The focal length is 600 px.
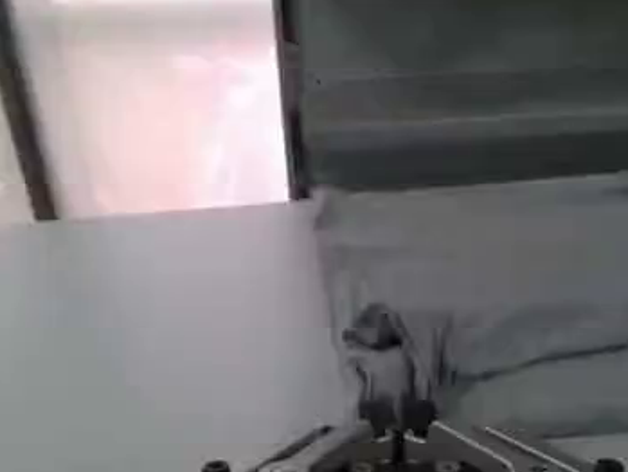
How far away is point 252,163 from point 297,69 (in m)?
0.361

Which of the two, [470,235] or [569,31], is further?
[569,31]

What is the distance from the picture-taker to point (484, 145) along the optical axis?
138.1 cm

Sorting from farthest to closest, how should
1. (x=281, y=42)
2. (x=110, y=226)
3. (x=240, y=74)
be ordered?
1. (x=240, y=74)
2. (x=281, y=42)
3. (x=110, y=226)

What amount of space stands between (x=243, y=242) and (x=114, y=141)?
1.296 metres

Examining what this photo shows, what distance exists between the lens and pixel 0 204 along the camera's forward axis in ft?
5.603

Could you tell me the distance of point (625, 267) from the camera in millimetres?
348

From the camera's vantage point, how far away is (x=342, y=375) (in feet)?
0.919

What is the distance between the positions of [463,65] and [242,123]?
1.947ft

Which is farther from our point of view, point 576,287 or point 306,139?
point 306,139

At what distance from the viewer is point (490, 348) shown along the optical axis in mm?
281

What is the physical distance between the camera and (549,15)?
133.8cm

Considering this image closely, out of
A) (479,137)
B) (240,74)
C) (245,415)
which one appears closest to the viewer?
(245,415)

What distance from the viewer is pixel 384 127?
1030mm

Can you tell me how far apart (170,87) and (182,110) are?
0.065m

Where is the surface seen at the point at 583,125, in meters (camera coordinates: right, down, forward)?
(0.486, -0.199, 1.042)

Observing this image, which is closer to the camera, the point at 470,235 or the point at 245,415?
the point at 245,415

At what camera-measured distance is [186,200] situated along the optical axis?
5.542 feet

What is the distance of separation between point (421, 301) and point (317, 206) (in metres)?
0.198

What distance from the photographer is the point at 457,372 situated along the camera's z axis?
0.266m

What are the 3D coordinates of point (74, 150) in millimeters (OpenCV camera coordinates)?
(-636, -227, 1649)

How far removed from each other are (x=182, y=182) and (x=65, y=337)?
1361 millimetres

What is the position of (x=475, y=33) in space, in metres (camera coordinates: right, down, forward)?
(0.370, -0.460, 1.346)
